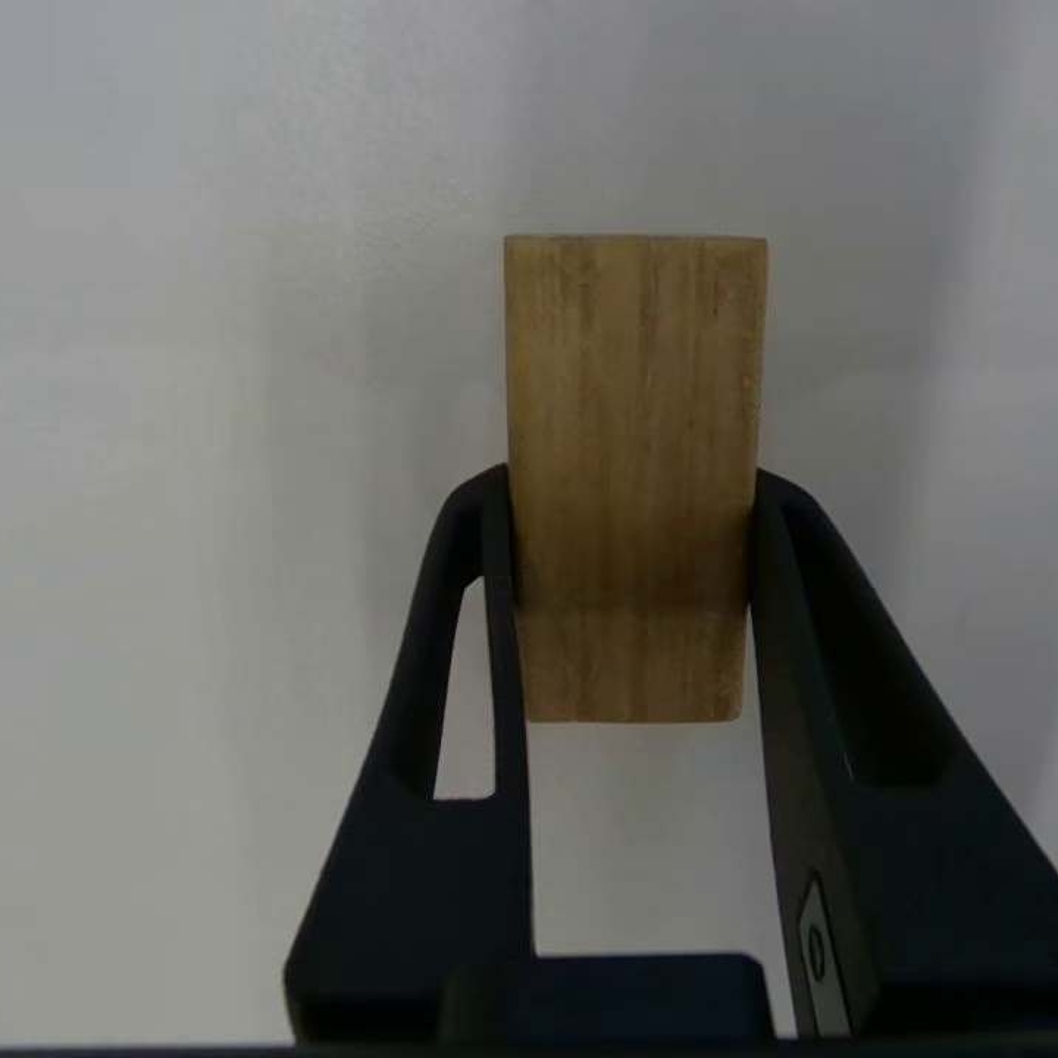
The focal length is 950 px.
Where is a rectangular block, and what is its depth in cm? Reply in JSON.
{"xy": [635, 310], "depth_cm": 9.9}
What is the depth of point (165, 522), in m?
0.133
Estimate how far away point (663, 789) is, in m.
0.150
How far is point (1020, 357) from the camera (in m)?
0.129
